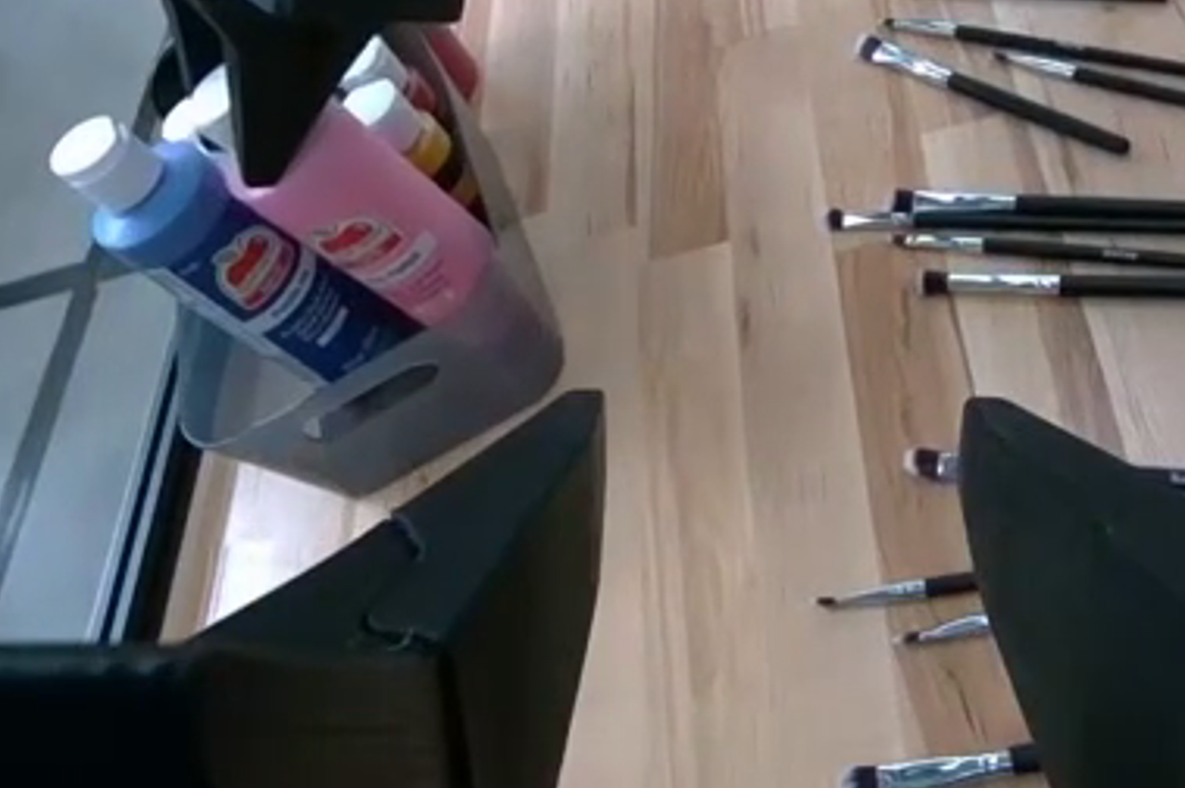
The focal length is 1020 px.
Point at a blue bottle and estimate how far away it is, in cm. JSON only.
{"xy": [170, 223], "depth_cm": 36.1}
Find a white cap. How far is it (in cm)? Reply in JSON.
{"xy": [107, 164], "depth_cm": 35.1}
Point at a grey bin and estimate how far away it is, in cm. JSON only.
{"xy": [351, 433], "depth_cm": 39.1}
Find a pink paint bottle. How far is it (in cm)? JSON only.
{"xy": [351, 198], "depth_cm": 35.4}
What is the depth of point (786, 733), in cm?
33.2
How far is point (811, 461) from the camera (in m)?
0.38
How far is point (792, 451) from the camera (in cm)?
38.2
